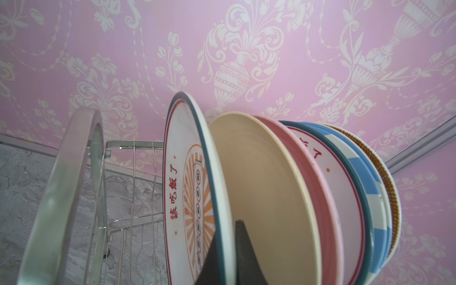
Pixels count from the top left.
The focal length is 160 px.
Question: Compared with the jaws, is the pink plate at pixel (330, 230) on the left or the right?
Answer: That's right.

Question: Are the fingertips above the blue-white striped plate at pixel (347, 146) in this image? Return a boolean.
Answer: False.

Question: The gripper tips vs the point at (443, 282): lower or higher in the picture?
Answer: The gripper tips are higher in the picture.

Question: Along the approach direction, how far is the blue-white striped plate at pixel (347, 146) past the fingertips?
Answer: 0.089 m in the pointing direction.

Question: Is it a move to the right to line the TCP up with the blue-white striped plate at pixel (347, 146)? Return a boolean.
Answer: True

